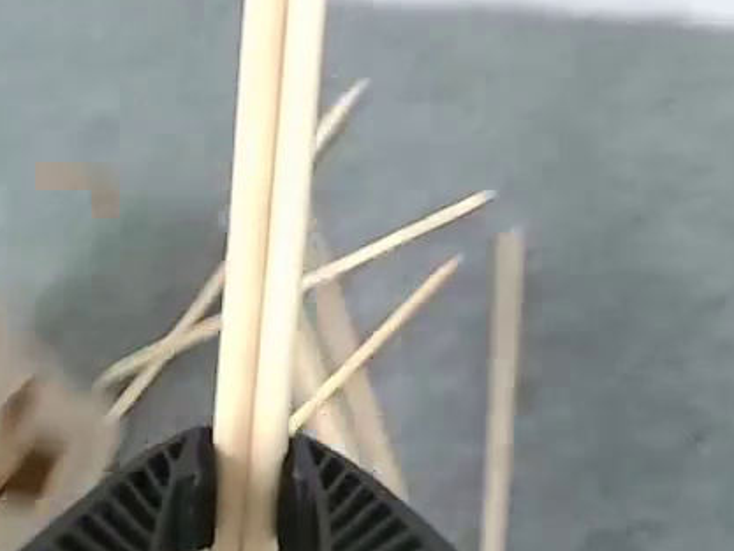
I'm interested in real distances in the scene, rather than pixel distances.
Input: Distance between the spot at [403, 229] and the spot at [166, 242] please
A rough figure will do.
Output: approx. 11 cm
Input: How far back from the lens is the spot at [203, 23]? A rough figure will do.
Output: approx. 40 cm
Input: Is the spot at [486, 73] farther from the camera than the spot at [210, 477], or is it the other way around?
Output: the spot at [486, 73]
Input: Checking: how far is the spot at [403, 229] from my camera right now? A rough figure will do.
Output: approx. 37 cm
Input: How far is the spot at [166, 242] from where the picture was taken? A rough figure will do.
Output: approx. 36 cm
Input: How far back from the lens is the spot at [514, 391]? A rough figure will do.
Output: approx. 35 cm
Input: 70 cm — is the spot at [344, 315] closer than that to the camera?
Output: yes
